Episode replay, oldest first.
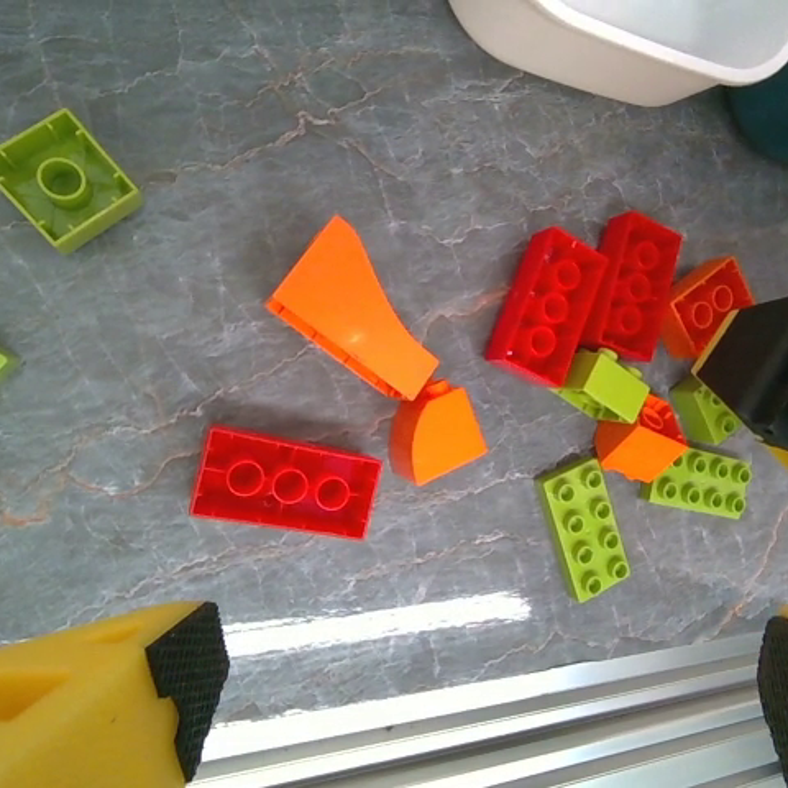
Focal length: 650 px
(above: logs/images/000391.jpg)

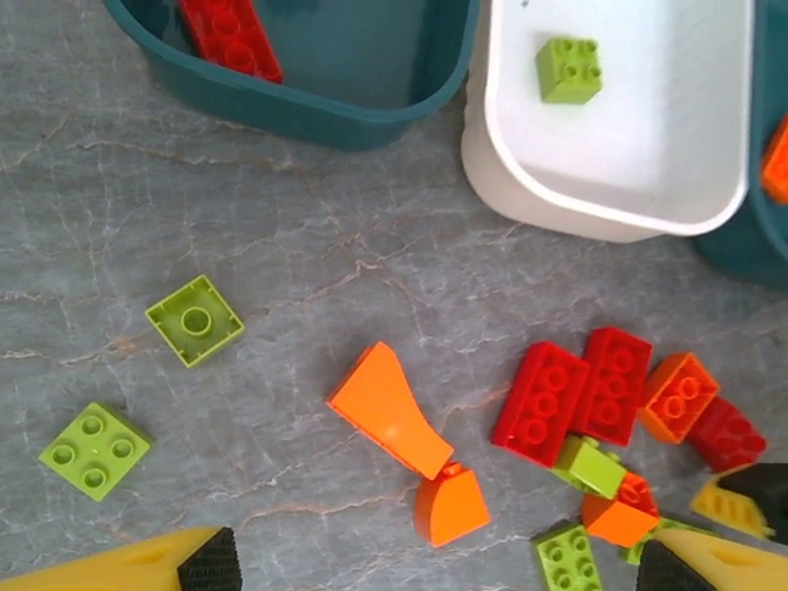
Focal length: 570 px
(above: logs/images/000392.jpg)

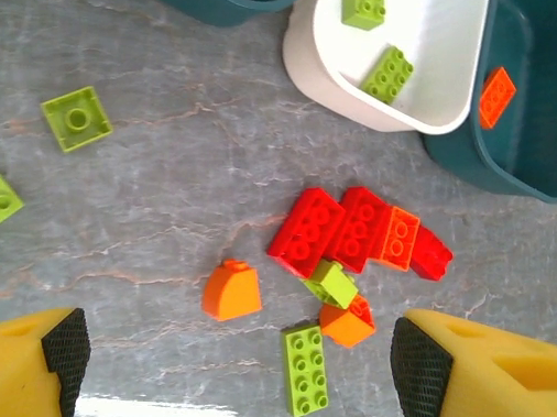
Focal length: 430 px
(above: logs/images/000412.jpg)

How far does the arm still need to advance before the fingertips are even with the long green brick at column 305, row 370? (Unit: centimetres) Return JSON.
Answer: {"answer_cm": 16.0}
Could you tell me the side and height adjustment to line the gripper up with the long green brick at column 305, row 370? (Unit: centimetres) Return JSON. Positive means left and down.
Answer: {"left_cm": -5.0, "down_cm": 20.8}
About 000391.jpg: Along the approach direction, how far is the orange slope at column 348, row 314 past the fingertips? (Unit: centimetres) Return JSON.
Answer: {"answer_cm": 15.3}
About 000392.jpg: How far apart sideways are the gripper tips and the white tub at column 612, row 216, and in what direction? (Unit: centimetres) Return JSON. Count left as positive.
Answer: {"left_cm": -8.6}
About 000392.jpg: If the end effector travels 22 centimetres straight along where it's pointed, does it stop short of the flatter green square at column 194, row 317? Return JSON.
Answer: {"answer": false}
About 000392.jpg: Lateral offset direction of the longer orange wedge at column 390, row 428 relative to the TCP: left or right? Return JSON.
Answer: {"answer": "left"}
